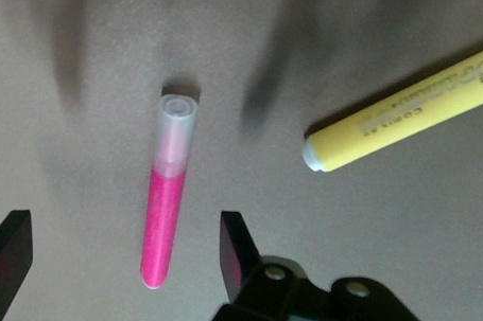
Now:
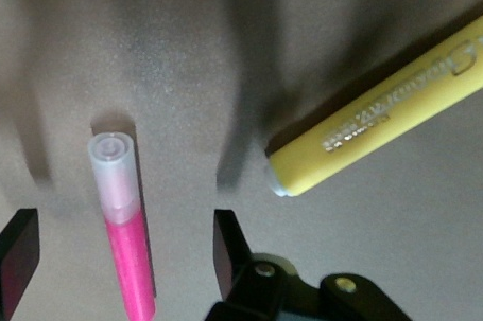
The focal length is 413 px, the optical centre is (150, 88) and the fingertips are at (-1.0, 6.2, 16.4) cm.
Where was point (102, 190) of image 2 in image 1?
[160, 141]
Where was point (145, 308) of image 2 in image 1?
[162, 268]
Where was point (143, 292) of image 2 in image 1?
[165, 251]
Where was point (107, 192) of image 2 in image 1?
[165, 145]
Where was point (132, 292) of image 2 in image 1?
[155, 249]
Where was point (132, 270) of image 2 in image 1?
[162, 226]
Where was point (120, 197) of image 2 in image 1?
[174, 152]
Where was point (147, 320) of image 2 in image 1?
[160, 280]
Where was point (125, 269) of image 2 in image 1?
[157, 225]
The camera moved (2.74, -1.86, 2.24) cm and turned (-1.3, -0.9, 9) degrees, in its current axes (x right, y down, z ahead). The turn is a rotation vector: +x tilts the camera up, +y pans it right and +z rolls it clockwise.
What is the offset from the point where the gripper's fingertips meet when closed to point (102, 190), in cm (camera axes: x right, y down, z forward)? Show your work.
In image 1: (160, 141)
Lens distortion: small
Corrected for the turn = (160, 141) rotated by (1.3, 0.9, -9) degrees = (174, 129)
Shift in x = 174 − 102 = 72 px
Pixels from centre = 174 − 150 = 24 px
Depth = (focal length × move right − pixels from centre × move ahead) ÷ shift = (413 × 2.74 − 24 × 2.24) ÷ 72 = (1131.62 − 53.76) ÷ 72 = 1077.86 ÷ 72 = 15.0 cm
Right of the camera = (x − centre x) × depth ÷ focal length = (102 − 150) × 15.0 ÷ 413 = -1.7 cm
Down from the camera = (y − centre y) × depth ÷ focal length = (190 − 88) × 15.0 ÷ 413 = 3.7 cm
Offset = (right, down, depth) − fingertips = (-1.7, 3.7, 15.0) − (-1.0, 6.2, 16.4) = (-0.7, -2.5, -1.4) cm
Between the fingers? no
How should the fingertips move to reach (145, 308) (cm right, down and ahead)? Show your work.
In image 1: (162, 268)
Lens distortion: small
Corrected for the turn = (162, 268) rotated by (1.3, 0.9, -9) degrees = (195, 253)
Shift in y = 253 − 308 = -55 px
Pixels from centre = 253 − 88 = 165 px
Depth = (focal length × move down − pixels from centre × move ahead) ÷ shift = (413 × (-1.86) − 165 × 2.24) ÷ (-55) = (-768.18 − 369.6) ÷ (-55) = -1137.78 ÷ (-55) = 20.7 cm
Right of the camera ≈ -0.2 cm
Down from the camera ≈ 11.2 cm
Offset = (right, down, depth) − fingertips = (-0.2, 11.2, 20.7) − (-1.0, 6.2, 16.4) = (0.8, 5.0, 4.3) cm
Between the fingers? no
